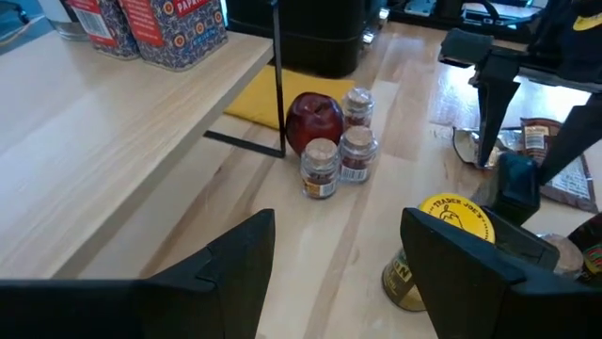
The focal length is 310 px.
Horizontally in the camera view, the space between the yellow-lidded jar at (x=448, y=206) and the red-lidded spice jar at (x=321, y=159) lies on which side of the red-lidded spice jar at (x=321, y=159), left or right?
right
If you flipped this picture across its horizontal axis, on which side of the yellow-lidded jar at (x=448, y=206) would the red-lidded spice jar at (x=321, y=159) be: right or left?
left
